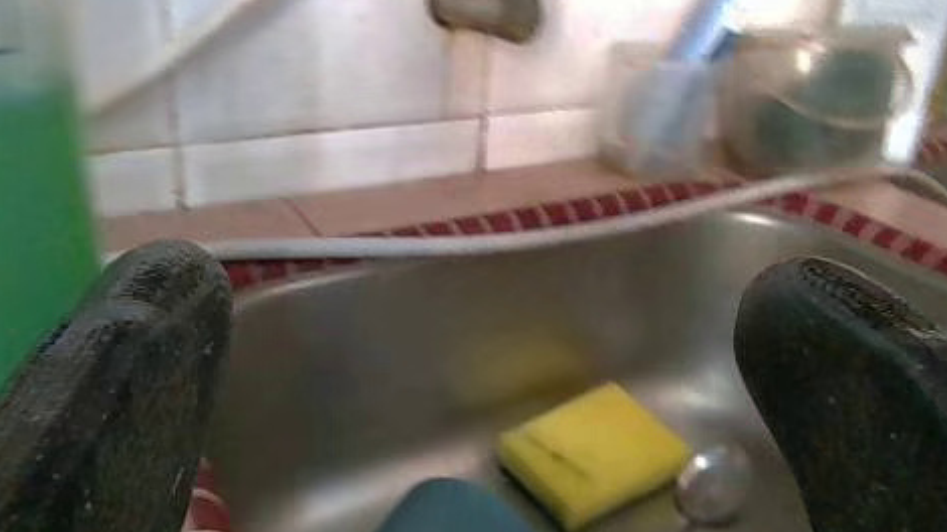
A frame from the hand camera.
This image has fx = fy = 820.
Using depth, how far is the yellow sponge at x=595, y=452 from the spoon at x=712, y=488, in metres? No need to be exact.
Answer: about 0.07 metres
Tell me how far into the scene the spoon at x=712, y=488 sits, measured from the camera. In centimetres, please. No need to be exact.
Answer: about 47 centimetres
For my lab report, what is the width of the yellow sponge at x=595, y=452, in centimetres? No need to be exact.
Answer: about 7 centimetres
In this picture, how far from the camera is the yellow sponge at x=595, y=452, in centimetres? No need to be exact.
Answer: about 47 centimetres
